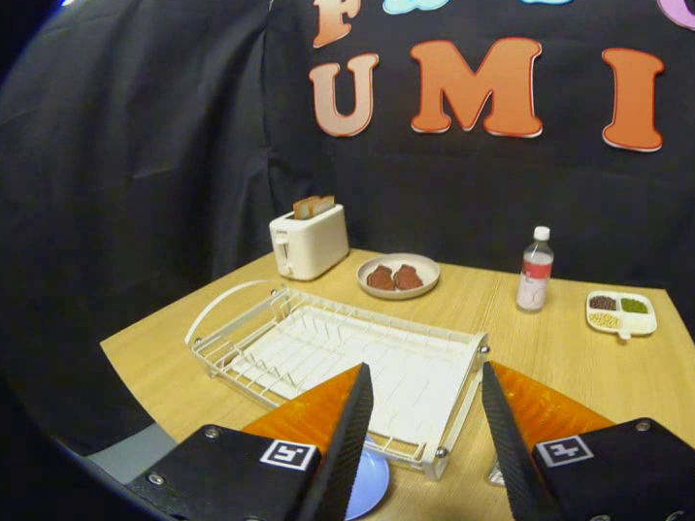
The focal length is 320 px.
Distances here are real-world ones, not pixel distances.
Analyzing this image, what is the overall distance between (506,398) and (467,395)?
1.065 ft

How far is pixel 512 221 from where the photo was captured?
2.228ft

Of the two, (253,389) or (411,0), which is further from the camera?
(411,0)

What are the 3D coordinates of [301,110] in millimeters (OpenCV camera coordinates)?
(-186, -575, 970)

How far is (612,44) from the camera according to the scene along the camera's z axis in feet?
1.090

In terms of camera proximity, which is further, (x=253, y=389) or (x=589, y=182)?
(x=589, y=182)

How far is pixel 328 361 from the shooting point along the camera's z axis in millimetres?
492

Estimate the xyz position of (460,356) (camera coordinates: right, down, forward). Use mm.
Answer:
(167, 174, 450)

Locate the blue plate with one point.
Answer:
[366, 483]

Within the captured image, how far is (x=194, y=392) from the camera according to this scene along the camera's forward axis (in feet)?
1.443

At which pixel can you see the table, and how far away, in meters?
(570, 362), 0.379 meters

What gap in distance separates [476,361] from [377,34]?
0.948m

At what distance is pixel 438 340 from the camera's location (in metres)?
0.495

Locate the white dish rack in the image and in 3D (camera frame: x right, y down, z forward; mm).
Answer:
(337, 352), at (-23, 174, 509)

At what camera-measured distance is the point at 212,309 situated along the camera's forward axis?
690 millimetres

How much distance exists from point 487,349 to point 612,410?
0.222 meters

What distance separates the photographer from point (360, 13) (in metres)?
0.680

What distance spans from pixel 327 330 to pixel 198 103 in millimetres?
975

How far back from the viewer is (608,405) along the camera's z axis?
0.920 ft
